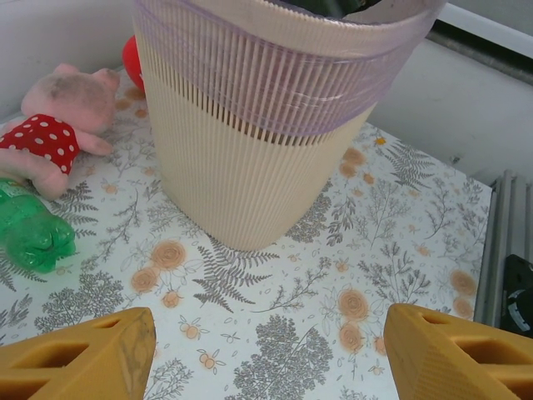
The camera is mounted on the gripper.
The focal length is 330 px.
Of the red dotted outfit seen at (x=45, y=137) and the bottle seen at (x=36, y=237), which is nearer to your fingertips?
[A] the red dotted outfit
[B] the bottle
[B] the bottle
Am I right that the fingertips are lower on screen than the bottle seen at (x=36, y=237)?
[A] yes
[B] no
[A] yes
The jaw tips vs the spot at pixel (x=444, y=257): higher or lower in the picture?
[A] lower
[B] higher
[A] lower
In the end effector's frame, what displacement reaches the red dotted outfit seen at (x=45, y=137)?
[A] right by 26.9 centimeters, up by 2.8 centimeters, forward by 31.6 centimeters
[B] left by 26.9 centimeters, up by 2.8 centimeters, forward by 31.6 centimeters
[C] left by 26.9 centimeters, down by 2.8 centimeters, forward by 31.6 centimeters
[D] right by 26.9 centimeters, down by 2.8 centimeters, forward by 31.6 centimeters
[C] left by 26.9 centimeters, down by 2.8 centimeters, forward by 31.6 centimeters
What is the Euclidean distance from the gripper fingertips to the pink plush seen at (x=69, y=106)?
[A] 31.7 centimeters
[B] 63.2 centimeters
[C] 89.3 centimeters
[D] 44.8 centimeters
[D] 44.8 centimeters
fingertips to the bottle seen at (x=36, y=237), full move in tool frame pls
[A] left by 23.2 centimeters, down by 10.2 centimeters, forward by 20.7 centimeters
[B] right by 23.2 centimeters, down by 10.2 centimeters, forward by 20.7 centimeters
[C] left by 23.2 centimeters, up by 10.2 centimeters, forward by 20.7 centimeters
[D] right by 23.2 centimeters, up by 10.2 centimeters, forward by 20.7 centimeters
[A] left by 23.2 centimeters, down by 10.2 centimeters, forward by 20.7 centimeters
